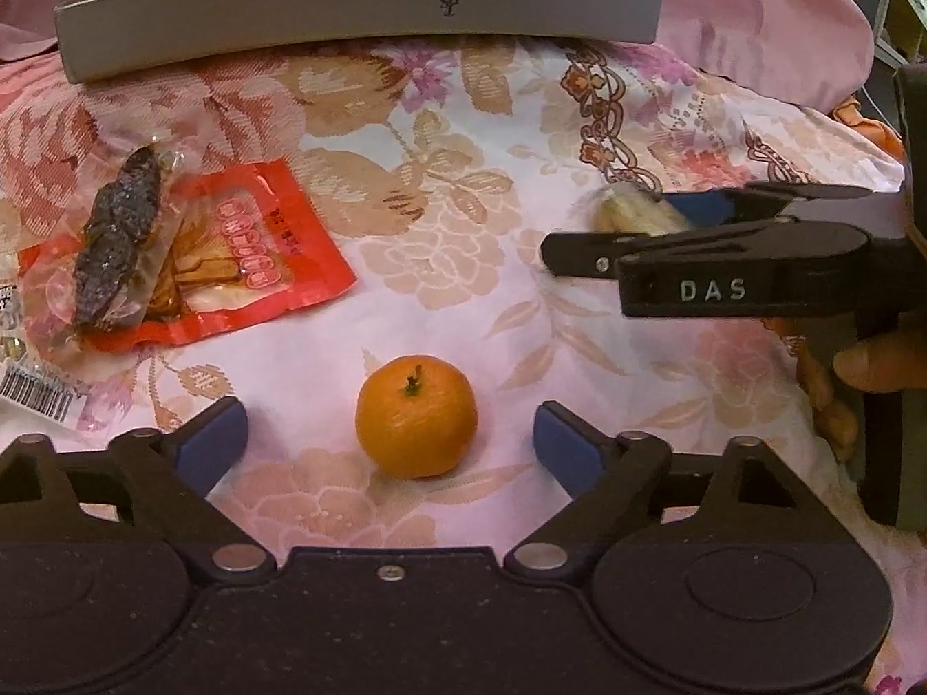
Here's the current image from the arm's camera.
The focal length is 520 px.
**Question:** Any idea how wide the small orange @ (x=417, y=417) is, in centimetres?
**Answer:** roughly 3.4cm

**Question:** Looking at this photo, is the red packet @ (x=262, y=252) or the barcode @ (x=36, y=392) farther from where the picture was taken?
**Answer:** The red packet lies farther out.

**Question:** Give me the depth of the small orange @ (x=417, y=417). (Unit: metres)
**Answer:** Roughly 0.133m from the viewpoint.

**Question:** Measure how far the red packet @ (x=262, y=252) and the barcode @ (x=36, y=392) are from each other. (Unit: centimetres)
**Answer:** About 10.2cm apart.

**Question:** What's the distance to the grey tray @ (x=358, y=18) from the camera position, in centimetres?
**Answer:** Roughly 21.1cm.

